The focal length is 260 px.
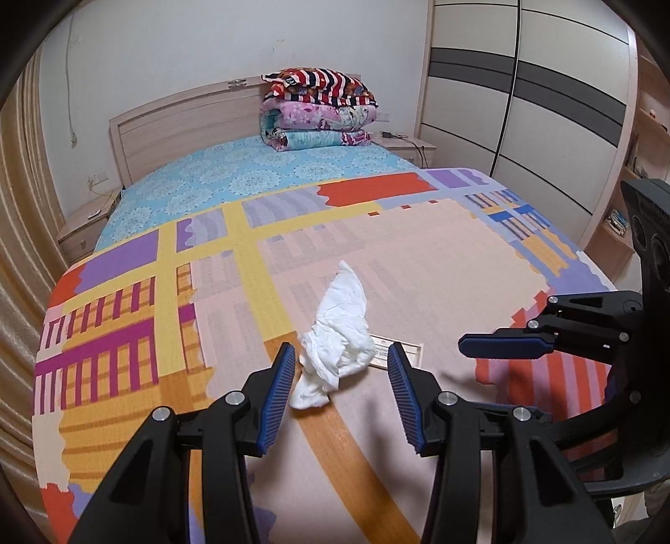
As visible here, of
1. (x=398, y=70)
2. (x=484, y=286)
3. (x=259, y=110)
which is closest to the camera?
(x=484, y=286)

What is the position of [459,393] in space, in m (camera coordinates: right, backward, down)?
(0.081, -0.155, 0.074)

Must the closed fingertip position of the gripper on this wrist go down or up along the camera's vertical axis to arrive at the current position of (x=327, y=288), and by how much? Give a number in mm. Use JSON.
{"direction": "up", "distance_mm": 33}

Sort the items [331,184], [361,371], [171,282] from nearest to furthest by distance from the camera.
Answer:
[361,371]
[171,282]
[331,184]

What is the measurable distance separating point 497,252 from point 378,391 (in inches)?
8.80

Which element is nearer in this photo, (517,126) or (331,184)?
(331,184)

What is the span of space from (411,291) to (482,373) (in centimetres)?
9.2

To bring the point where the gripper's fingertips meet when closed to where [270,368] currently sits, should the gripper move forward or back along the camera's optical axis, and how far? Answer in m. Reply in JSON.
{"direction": "back", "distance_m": 0.034}

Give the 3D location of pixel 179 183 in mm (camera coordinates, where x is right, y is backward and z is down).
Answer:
(-807, -1010, -510)

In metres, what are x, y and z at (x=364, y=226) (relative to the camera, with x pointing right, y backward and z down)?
(0.024, -0.276, -0.066)

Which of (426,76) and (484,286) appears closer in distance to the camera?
(484,286)

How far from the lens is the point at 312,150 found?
4.151 ft

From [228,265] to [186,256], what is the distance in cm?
5.6

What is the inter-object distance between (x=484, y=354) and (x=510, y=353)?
0.67 inches

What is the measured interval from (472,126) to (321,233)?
6.479ft

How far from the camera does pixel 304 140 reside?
124.9cm

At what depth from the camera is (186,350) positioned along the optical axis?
0.534ft

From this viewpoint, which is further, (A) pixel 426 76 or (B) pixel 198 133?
(A) pixel 426 76

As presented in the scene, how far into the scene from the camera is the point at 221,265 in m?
0.224

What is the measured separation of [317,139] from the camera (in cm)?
127.1

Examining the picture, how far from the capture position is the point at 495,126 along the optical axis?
132.7 cm

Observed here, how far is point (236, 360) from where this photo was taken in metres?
0.163

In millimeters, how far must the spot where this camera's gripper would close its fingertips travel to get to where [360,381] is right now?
43

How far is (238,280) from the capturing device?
21.3 centimetres

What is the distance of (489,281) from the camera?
0.761 feet

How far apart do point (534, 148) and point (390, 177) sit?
5.221 ft

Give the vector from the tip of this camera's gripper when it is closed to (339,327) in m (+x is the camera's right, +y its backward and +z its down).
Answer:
(-0.001, -0.025, -0.010)
